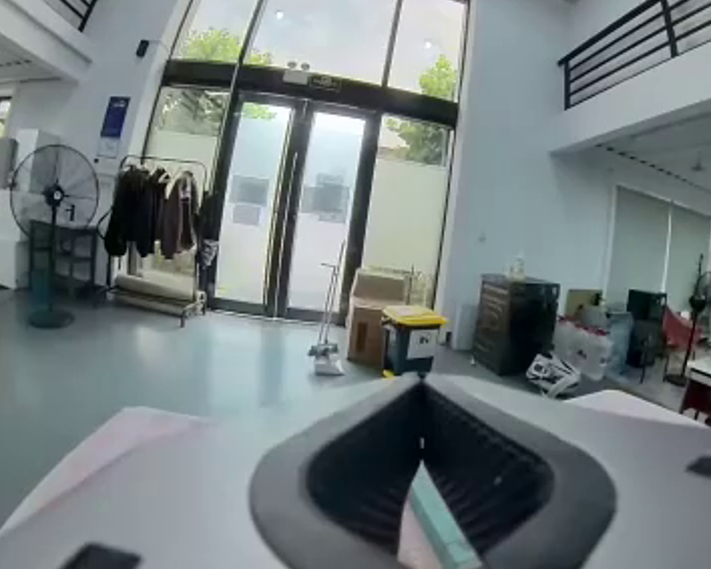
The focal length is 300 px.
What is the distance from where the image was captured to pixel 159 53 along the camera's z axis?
8.606 feet

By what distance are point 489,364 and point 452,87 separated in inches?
124.09

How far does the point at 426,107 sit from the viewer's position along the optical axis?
299.1cm

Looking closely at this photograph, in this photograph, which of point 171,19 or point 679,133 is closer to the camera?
point 679,133

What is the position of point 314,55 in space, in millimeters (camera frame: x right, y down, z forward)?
(-583, -2593, 2909)

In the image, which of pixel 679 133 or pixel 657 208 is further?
pixel 657 208

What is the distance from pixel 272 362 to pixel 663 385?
160.27 inches

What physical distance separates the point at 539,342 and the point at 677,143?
2.97 metres

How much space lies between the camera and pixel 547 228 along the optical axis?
3.12 meters

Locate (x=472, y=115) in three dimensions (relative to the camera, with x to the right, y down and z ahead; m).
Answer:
(1.273, -1.868, 2.840)

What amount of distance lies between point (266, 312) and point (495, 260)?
8.643ft

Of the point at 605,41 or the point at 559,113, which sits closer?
the point at 605,41

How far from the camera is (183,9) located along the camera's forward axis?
2.61 metres

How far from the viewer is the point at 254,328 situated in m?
3.13

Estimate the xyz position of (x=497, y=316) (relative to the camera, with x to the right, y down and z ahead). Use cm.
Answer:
(123.9, 32.0, 252.3)

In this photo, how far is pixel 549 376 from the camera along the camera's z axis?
83.55 inches

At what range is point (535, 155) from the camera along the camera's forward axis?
2939 millimetres

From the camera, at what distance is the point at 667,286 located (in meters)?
3.37

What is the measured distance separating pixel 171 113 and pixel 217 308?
2.30 m

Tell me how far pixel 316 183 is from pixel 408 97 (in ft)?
4.77

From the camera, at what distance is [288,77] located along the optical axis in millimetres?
2874
